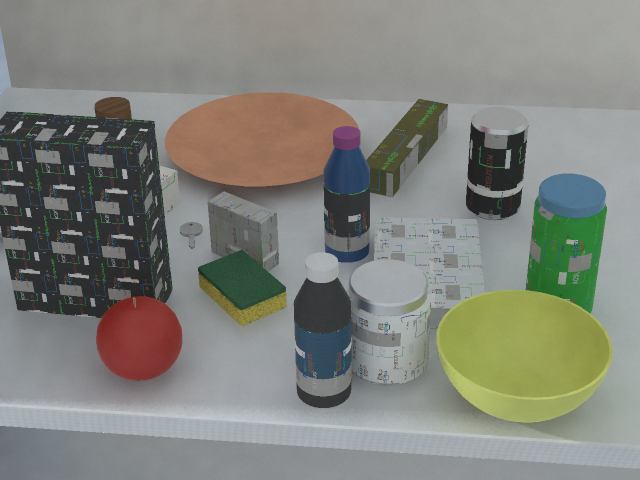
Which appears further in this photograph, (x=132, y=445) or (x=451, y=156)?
(x=132, y=445)

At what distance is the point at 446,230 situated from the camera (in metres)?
1.30

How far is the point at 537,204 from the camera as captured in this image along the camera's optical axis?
1.15 m

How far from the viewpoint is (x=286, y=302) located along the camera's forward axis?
1.22 meters

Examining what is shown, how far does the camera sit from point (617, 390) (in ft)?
3.63

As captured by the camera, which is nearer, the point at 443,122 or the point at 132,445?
the point at 443,122

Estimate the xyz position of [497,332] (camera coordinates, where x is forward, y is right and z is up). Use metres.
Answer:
(1.142, 0.178, -0.093)

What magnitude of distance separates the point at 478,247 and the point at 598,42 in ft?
1.58

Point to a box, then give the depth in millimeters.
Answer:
[406,146], 1441 millimeters

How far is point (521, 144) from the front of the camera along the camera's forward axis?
131.1 centimetres

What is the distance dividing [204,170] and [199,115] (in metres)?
0.14

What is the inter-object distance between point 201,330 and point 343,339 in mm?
202

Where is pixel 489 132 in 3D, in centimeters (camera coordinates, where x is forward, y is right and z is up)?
(129.7, 19.3, 12.3)

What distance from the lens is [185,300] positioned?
4.062 feet

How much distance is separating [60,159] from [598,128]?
2.540ft

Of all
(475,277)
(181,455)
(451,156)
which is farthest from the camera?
(181,455)

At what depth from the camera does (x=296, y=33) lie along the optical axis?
1.63m

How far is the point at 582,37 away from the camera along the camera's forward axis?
1590 mm
